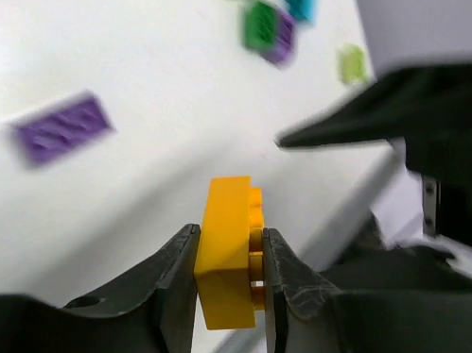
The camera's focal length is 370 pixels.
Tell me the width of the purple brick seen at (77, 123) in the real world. 3.0 centimeters
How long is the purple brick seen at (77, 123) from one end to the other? 6.1 centimeters
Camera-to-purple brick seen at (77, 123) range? 27.2 centimeters
